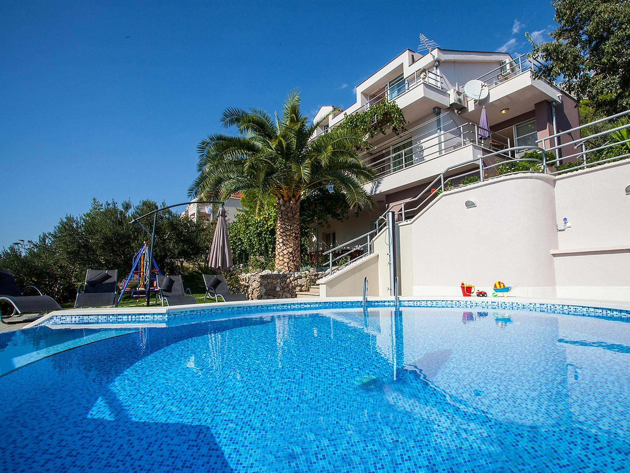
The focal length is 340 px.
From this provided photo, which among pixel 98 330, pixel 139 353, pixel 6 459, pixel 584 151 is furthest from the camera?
pixel 584 151

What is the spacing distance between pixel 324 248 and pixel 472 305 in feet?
46.2

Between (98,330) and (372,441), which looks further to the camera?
(98,330)

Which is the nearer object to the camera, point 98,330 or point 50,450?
point 50,450

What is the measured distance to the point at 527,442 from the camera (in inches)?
108

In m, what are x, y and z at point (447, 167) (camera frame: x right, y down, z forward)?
(5.19, -2.69, 13.38)

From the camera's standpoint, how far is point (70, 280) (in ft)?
55.3

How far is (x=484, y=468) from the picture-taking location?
2410mm

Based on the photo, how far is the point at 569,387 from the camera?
385cm

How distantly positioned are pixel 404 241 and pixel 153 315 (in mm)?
8965

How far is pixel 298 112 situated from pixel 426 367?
37.4ft

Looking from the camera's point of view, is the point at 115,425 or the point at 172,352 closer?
the point at 115,425

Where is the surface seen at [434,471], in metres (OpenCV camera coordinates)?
(0.84, 1.66, 2.41)

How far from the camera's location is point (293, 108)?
44.3ft

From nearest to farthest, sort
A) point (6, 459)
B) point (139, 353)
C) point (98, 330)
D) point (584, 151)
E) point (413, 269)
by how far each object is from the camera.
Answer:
point (6, 459) < point (139, 353) < point (98, 330) < point (584, 151) < point (413, 269)

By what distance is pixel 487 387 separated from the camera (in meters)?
3.94

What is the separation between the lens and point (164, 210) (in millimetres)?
22062

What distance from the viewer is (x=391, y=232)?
1197cm

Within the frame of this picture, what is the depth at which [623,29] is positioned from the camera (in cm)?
1191

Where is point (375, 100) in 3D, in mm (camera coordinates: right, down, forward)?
(3751, -8408, 21156)

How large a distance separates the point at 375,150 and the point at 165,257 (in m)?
14.3

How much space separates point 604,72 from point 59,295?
25.1 m

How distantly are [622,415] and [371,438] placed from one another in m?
2.36
